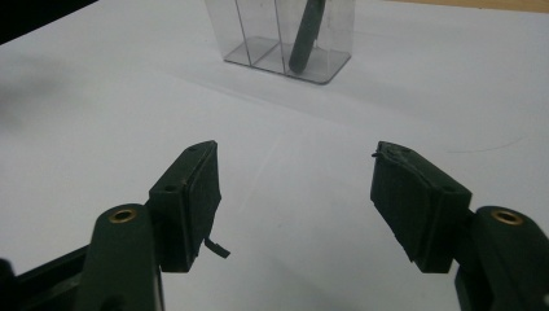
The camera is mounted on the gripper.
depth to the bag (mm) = No bag visible
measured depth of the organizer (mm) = 246
